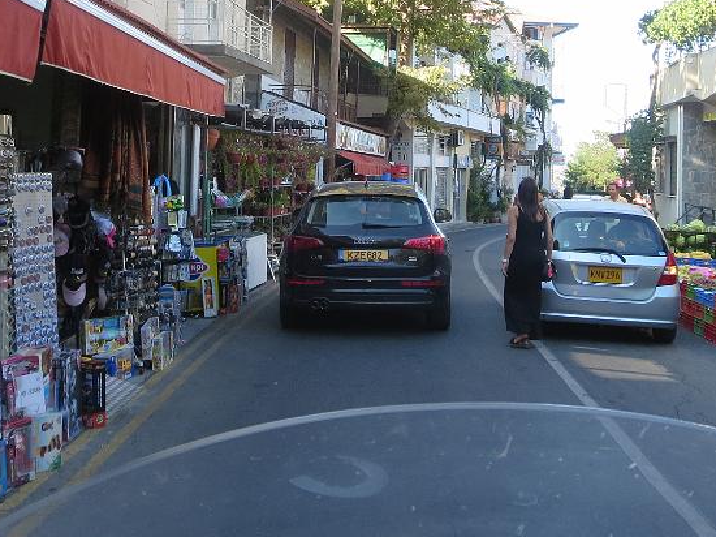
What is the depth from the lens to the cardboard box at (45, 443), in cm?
561.7
